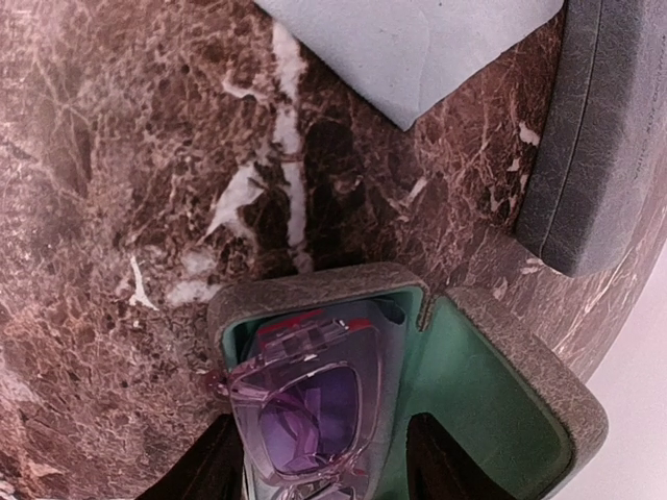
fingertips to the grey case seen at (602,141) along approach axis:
4 cm
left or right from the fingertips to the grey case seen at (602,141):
Right
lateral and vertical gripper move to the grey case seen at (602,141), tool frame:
Right 10 cm, then up 8 cm
